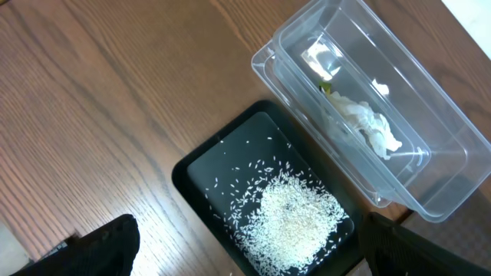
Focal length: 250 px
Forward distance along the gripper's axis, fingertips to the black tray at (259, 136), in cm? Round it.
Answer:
29 cm
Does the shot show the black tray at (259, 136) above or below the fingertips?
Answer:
above
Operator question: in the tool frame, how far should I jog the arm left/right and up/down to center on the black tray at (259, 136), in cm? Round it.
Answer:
right by 2 cm; down by 10 cm
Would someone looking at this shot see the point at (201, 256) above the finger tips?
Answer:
no
